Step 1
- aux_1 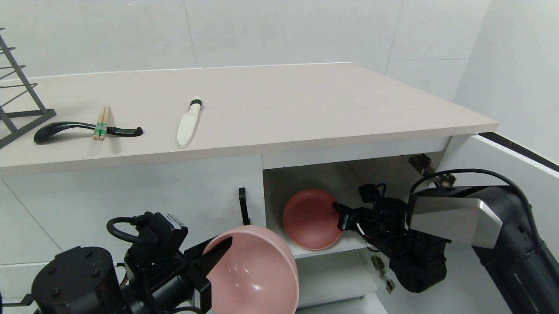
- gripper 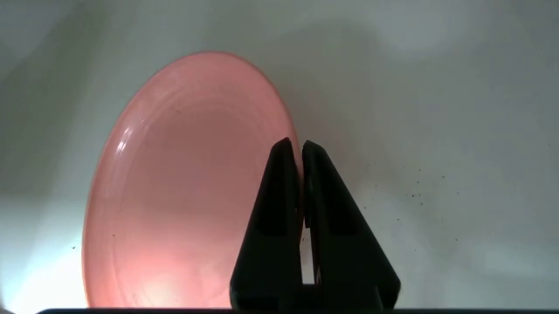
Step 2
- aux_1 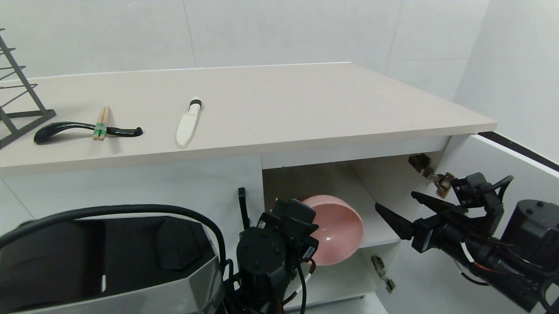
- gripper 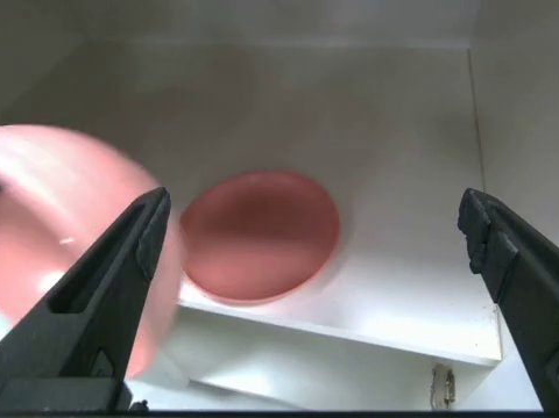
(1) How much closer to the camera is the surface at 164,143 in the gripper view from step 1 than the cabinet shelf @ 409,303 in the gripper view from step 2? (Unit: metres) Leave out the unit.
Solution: 0.140
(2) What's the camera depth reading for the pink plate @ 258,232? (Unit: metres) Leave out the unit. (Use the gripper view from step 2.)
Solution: 0.366
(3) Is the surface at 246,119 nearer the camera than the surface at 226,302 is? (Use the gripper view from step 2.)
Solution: nope
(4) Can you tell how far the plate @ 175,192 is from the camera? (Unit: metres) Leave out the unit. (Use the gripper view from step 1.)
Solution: 0.166
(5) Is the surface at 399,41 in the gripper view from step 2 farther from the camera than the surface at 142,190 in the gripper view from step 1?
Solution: yep
